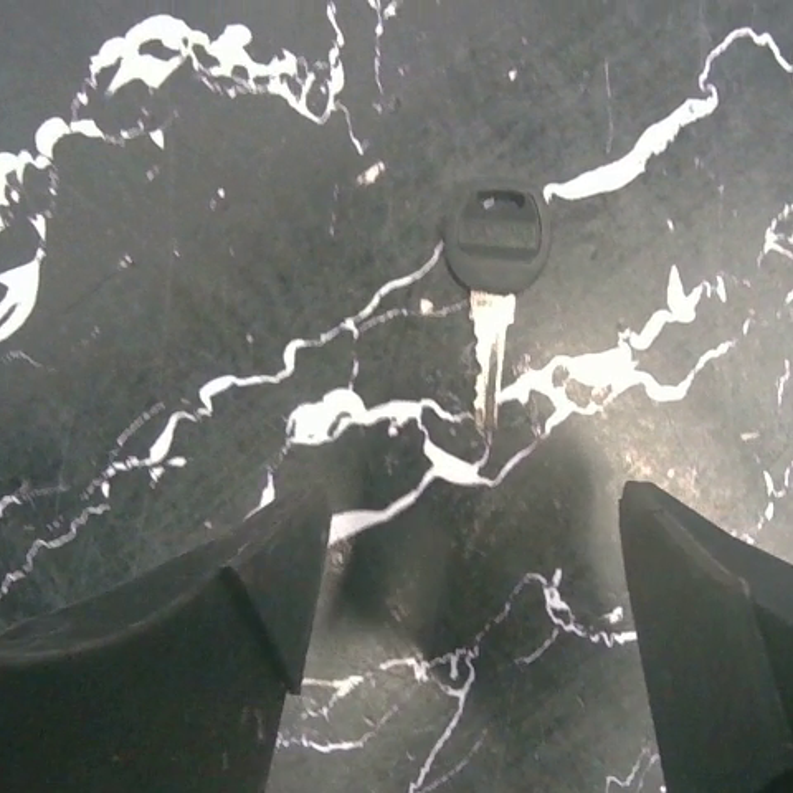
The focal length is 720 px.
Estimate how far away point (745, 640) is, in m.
0.079
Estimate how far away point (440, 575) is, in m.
0.182
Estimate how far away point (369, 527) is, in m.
0.183
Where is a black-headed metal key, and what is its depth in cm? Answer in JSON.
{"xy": [499, 218], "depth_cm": 18.3}
